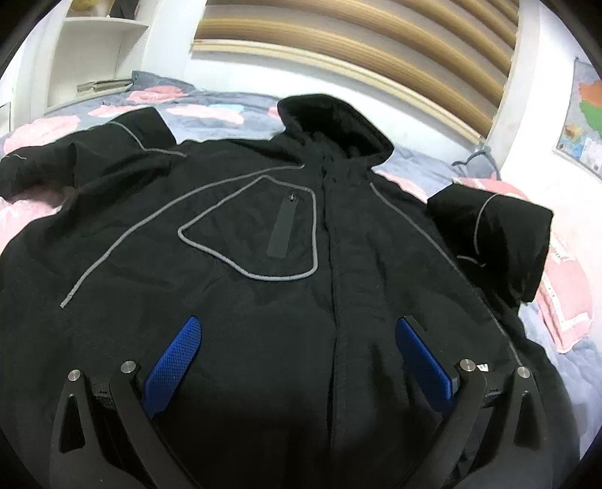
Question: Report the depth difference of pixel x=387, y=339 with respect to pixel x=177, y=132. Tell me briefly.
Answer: Estimated -22 cm.

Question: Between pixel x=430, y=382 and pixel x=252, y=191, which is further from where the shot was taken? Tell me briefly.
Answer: pixel x=252, y=191

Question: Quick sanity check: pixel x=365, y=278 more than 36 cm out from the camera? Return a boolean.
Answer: False

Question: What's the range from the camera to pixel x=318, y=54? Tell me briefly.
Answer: 63 cm or so.

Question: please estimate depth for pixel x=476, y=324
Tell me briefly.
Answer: The camera is 17 cm from pixel x=476, y=324.

